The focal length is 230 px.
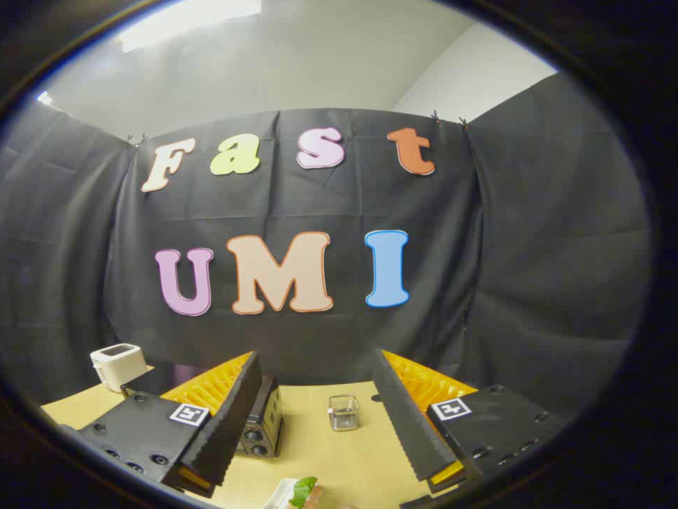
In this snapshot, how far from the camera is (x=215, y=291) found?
0.764 m

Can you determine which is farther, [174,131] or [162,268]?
[174,131]

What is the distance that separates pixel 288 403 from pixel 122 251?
105.0 centimetres

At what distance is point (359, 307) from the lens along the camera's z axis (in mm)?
803

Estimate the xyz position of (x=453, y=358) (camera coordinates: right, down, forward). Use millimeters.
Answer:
(521, 516, 843)

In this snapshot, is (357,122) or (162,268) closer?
(162,268)

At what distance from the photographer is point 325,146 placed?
0.862m

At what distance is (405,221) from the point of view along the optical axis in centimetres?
84.0

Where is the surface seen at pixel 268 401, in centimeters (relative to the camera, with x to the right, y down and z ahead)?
(-14.7, 36.5, 38.8)

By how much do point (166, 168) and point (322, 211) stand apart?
0.819 metres

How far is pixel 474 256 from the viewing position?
849 millimetres

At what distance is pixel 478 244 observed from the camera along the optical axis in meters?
0.854

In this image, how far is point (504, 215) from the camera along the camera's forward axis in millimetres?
736

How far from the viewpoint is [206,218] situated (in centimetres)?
79.2

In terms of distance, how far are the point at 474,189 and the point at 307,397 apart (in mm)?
1164

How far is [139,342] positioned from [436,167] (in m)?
1.637

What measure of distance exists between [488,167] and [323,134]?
0.743m

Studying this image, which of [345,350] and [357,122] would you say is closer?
[345,350]

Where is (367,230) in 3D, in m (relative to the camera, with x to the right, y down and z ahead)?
(0.104, -0.101, 0.827)

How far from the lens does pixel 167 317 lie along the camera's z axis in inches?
28.93
